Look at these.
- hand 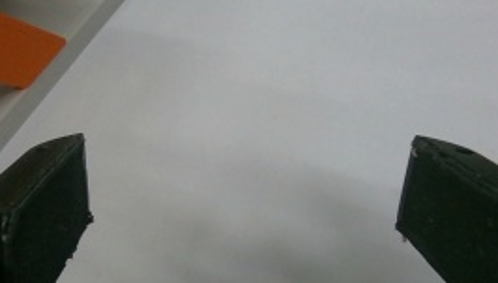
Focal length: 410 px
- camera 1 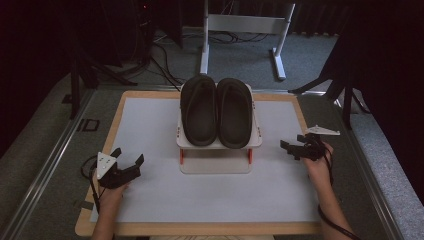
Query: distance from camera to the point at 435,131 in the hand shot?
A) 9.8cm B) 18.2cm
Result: B
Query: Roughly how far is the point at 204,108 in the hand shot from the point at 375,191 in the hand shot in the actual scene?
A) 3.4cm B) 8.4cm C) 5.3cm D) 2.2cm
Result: B
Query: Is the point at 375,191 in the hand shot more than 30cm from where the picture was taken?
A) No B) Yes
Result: A
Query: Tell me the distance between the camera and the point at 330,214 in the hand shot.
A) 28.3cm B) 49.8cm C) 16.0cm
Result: C
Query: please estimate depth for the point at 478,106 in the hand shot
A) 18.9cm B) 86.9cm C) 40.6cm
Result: A
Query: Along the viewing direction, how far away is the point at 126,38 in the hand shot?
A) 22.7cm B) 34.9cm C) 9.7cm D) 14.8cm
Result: A
